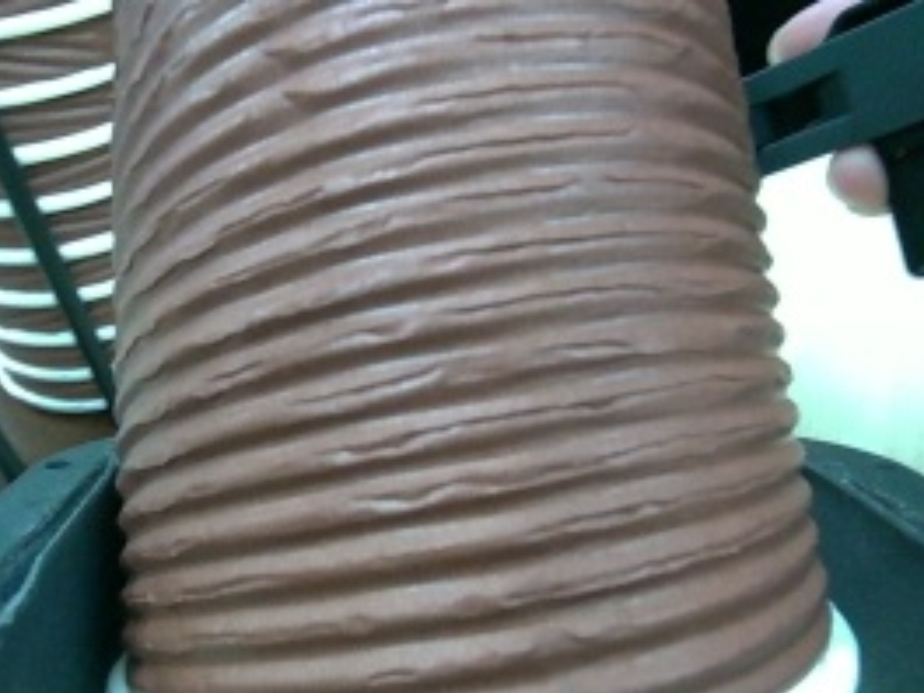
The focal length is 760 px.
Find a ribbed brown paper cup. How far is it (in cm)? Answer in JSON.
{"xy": [470, 558], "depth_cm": 5.3}
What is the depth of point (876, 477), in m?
0.075
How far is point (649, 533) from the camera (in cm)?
5.5
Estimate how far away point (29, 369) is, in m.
0.230
